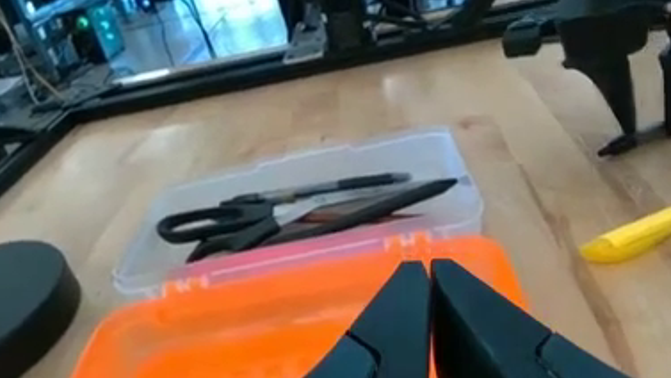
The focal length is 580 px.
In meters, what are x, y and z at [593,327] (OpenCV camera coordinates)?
(0.128, 0.068, 0.279)

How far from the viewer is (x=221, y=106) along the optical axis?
0.699 meters

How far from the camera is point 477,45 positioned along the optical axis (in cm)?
67.3

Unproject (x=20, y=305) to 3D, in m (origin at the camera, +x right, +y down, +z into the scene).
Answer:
(-0.195, 0.072, 0.369)

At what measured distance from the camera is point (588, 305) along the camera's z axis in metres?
0.292

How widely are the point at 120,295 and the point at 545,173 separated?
0.308m

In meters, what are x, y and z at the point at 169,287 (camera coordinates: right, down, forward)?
(-0.092, 0.055, 0.330)

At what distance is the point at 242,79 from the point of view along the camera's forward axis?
73.0 centimetres

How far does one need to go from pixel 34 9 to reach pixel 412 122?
426.0cm

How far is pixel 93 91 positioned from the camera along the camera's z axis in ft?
2.685

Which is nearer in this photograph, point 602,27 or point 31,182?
point 602,27

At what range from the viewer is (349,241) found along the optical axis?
0.347 meters

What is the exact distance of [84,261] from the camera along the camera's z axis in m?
0.455

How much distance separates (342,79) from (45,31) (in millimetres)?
4192

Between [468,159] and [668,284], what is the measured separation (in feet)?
0.613

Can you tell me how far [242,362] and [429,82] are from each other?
15.35 inches

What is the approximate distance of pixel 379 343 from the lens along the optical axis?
7.2 centimetres

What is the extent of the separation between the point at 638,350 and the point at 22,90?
420.2 cm

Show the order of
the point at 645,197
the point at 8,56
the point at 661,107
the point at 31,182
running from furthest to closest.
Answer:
the point at 8,56, the point at 31,182, the point at 661,107, the point at 645,197

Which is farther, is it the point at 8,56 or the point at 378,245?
the point at 8,56

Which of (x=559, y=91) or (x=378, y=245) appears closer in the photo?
(x=378, y=245)

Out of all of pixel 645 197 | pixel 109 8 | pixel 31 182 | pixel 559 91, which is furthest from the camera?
pixel 109 8

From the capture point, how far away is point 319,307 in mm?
321
